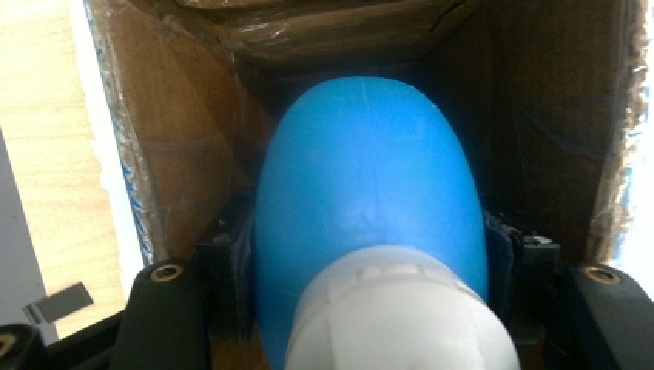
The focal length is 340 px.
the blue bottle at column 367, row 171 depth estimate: 75 millimetres
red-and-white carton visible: no
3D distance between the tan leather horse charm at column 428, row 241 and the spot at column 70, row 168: not in this picture
